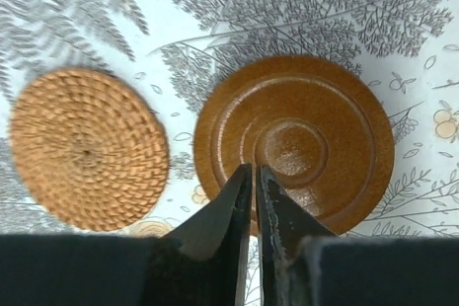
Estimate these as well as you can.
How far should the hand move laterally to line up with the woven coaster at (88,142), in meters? 0.102 m left
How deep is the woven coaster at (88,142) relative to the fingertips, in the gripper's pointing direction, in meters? 0.061 m
